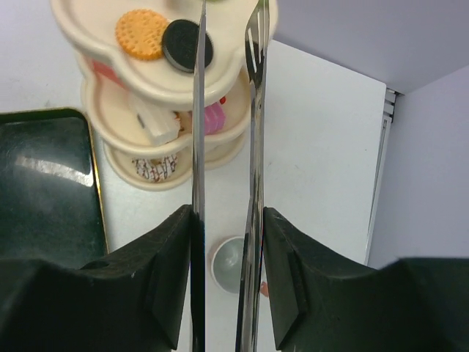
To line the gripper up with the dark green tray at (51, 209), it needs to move 27.6 cm to the left.
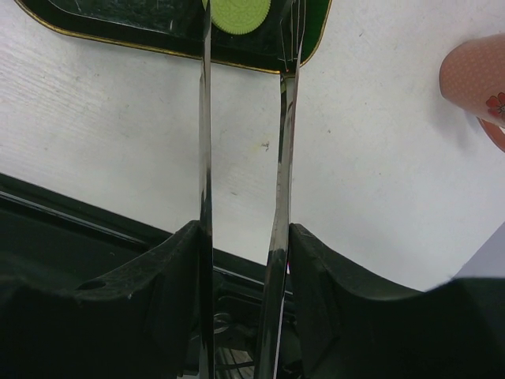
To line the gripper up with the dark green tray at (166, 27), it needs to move 5.0 cm to the left.
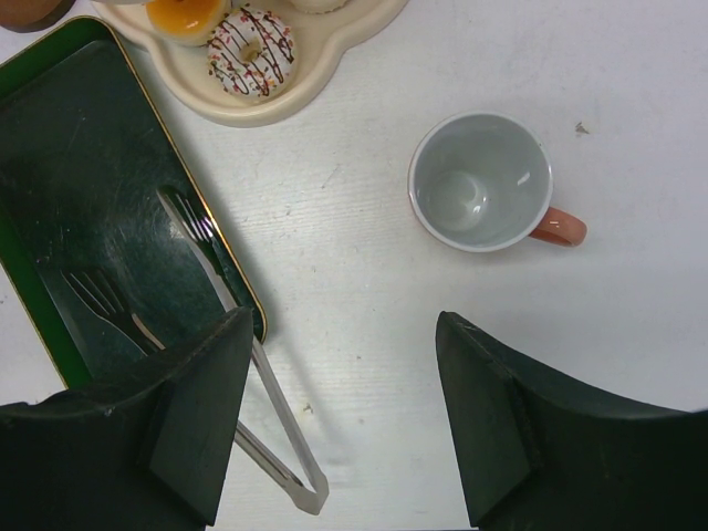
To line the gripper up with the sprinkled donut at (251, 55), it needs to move 7.4 cm to the left.
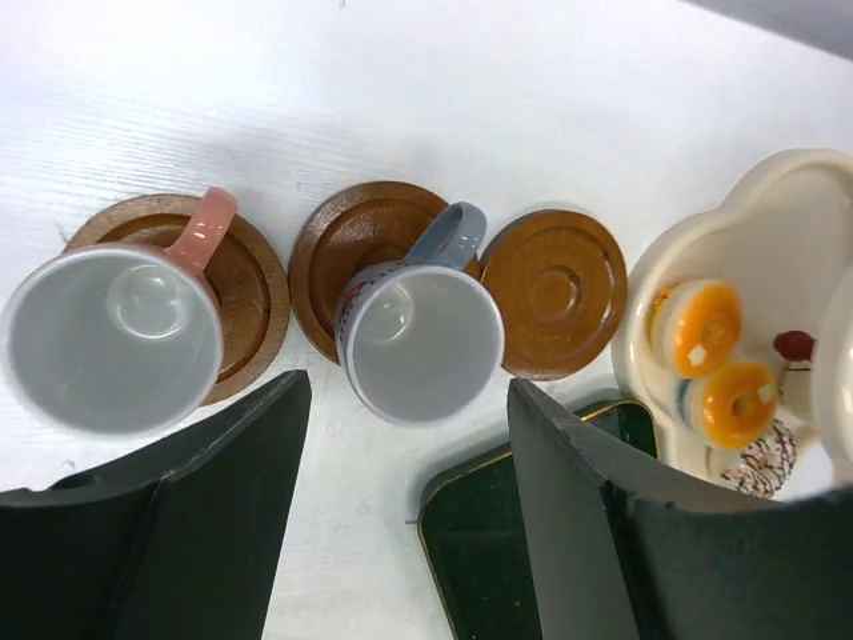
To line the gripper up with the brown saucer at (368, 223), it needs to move 2.7 cm to the left.
